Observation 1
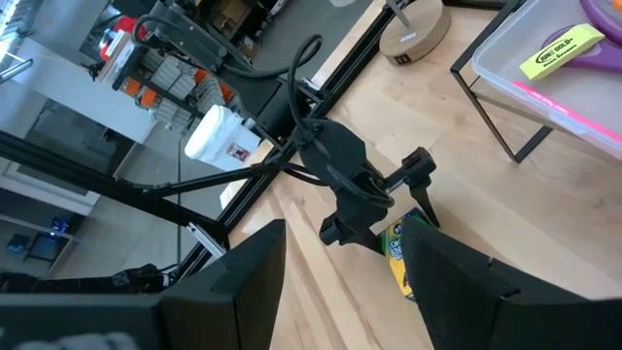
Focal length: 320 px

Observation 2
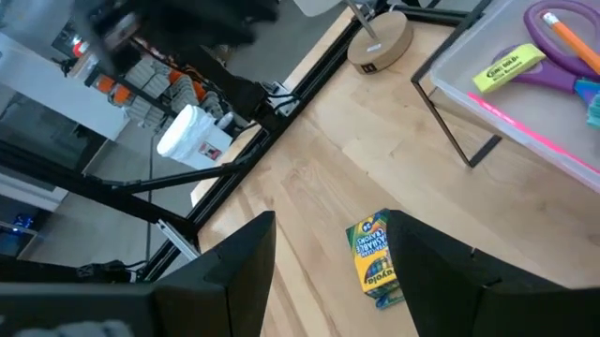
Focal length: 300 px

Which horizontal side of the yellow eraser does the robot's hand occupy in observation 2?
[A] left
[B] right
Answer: A
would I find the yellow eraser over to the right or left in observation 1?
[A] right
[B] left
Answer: A
